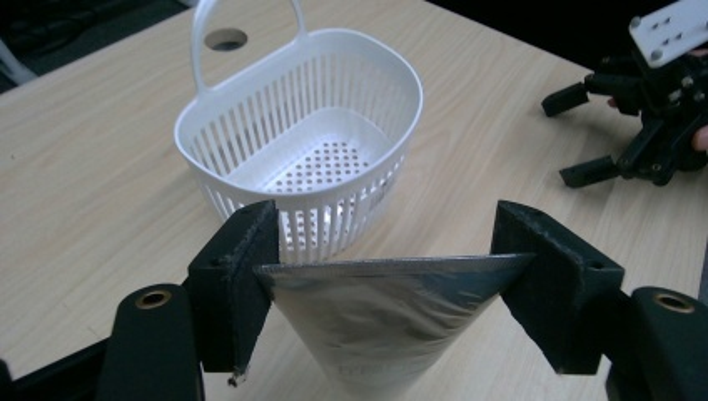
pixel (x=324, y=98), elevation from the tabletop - 4 cm.
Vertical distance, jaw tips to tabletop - 16 cm.
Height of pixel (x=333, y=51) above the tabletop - 9 cm.
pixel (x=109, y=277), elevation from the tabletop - 0 cm.
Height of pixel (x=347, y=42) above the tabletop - 10 cm.
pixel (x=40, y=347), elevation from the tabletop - 0 cm.
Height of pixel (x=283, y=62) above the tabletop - 9 cm.
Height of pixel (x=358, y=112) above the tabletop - 4 cm.
